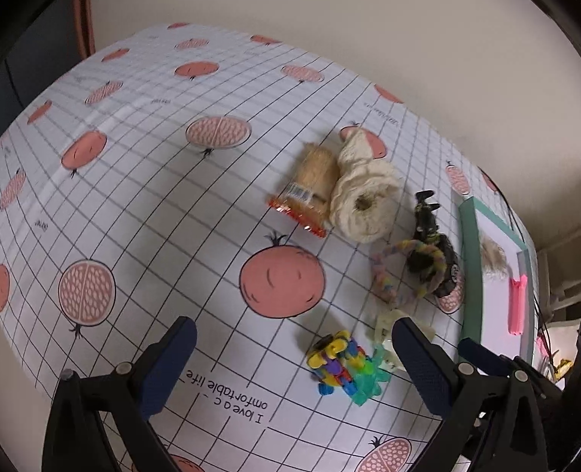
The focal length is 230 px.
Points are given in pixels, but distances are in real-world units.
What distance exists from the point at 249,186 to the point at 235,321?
123 mm

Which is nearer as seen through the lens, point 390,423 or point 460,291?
point 390,423

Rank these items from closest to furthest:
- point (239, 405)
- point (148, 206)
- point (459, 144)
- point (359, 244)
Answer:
point (239, 405) → point (148, 206) → point (359, 244) → point (459, 144)

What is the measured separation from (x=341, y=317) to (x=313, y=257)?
0.190ft

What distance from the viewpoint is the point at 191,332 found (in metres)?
0.09

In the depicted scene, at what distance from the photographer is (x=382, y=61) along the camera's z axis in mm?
347

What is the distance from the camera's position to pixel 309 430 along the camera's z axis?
0.14 m

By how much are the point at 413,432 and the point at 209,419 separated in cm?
20.5

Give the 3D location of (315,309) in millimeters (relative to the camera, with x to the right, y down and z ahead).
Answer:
(20, 61, 185)

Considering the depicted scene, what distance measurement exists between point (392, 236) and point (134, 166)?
0.29 meters

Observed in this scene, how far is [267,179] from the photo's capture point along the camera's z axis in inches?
8.89

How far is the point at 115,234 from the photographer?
16.8cm

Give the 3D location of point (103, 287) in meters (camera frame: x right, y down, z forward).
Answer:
(-0.159, 0.040, 0.148)

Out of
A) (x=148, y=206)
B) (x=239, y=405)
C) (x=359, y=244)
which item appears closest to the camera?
(x=239, y=405)

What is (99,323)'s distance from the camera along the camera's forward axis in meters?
0.14

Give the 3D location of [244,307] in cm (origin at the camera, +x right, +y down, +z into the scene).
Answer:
(-3.6, 5.5, 17.3)

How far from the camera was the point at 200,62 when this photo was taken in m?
0.30

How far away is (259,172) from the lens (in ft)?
0.74

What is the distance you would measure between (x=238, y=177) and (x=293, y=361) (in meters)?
0.17

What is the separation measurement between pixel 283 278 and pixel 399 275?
0.12m

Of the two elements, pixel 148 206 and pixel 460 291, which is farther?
pixel 460 291

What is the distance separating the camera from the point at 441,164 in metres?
0.33

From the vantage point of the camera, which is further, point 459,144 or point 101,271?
point 459,144
